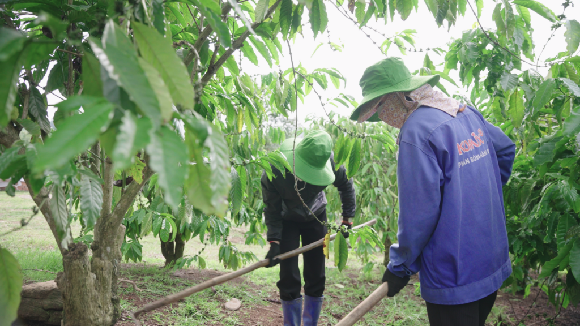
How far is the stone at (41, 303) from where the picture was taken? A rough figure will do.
I'd estimate 6 feet.
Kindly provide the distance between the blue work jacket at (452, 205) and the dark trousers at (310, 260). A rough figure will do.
Just about 4 feet.
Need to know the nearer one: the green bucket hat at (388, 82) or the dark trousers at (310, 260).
Looks like the green bucket hat.
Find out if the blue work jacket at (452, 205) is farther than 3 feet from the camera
Yes
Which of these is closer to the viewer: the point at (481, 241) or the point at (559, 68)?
The point at (481, 241) is closer.
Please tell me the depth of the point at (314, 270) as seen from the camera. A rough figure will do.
The depth is 8 feet.
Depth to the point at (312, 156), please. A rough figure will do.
I'd say 7 feet.
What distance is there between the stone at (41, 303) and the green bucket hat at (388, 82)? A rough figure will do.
My estimate is 6 feet.
